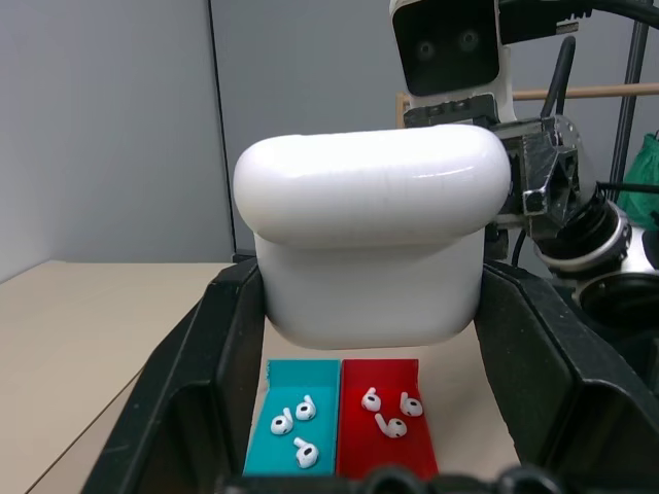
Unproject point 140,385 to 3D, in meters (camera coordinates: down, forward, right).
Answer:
(0.021, 0.061, -0.029)

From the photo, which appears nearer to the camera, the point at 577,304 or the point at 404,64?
the point at 404,64

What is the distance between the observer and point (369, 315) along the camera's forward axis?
0.090 metres

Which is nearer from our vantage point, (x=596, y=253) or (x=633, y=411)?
(x=633, y=411)

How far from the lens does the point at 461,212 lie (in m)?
0.072

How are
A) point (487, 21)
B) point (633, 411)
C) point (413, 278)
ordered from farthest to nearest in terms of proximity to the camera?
1. point (487, 21)
2. point (413, 278)
3. point (633, 411)

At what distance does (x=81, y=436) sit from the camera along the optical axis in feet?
1.086

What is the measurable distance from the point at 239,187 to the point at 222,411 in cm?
3.9

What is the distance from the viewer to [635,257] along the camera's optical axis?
28.5 cm

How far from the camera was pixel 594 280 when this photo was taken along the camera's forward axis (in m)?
0.298

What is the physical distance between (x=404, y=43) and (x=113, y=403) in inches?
15.02

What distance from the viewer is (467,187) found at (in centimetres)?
7.0

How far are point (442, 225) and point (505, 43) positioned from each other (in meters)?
0.133

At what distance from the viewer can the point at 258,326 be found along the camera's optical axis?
0.092m

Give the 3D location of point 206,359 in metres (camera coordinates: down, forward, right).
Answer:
(0.017, 0.063, -0.019)

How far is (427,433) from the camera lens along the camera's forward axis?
29.9 cm

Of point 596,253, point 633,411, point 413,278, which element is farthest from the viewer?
point 596,253

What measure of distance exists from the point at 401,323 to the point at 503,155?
0.041 metres

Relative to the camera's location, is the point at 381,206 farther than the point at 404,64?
No

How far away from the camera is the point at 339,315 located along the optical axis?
0.295 ft

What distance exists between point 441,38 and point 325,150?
120 millimetres

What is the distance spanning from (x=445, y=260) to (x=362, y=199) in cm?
2.5

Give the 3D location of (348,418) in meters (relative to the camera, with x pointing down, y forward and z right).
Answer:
(0.136, 0.323, 0.015)
